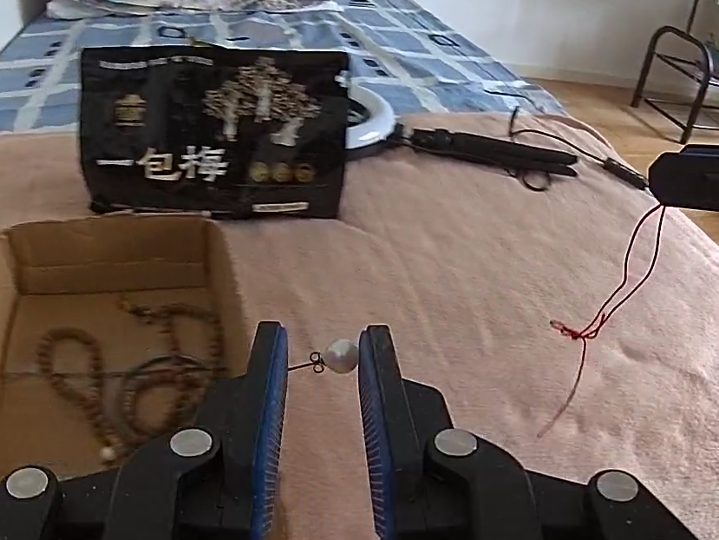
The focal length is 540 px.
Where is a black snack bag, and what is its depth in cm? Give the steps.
Location: (198, 128)
Endpoints: (79, 127), (344, 134)
Apparent size = √((344 − 79)² + (134 − 127)²) = 265 px
Physical size ≈ 23.2 cm
Depth = focal length × physical size ÷ apparent size = 540 × 23.2 ÷ 265 = 47.3 cm
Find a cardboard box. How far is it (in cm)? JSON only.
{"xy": [39, 277], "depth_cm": 35.8}
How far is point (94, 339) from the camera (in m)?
0.336
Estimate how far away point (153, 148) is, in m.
0.442
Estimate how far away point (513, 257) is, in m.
0.472
